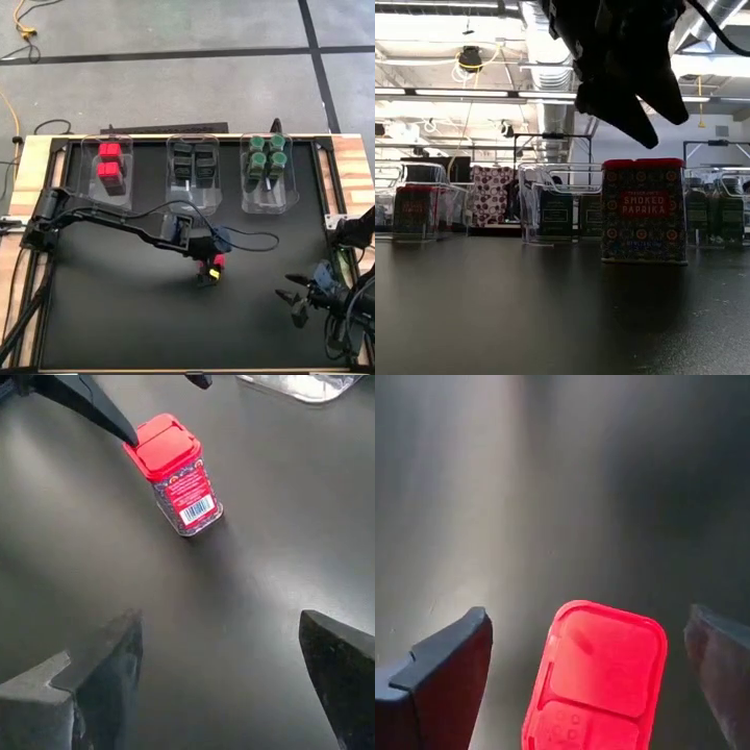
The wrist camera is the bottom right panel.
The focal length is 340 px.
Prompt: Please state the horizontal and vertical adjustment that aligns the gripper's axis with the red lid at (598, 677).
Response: Shift it 0.6 centimetres to the right and 3.0 centimetres down.

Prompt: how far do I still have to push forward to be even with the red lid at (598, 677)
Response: Approximately 1.2 centimetres.

